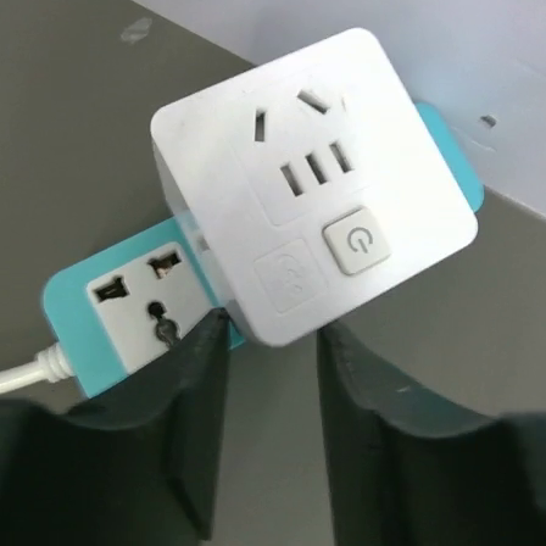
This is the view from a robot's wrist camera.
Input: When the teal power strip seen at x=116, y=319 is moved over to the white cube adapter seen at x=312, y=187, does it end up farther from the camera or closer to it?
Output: closer
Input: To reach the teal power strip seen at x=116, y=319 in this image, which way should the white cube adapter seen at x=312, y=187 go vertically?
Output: down
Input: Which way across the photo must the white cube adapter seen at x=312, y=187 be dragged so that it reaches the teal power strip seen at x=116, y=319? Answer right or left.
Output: left
